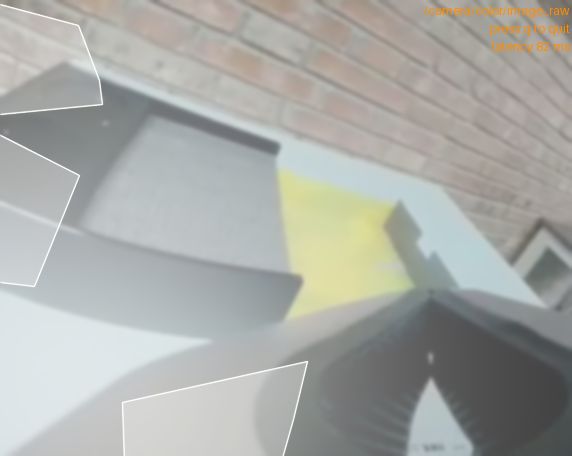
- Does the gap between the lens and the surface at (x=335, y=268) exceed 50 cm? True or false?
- false
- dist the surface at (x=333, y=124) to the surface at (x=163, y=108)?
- 35.0 cm
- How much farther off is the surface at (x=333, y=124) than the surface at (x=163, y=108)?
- 26.0 cm
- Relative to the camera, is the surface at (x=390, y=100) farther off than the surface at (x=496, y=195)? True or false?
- false
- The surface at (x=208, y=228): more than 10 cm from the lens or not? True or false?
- true
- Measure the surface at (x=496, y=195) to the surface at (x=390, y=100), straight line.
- 50.8 cm
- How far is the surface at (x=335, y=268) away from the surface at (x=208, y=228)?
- 15.8 cm
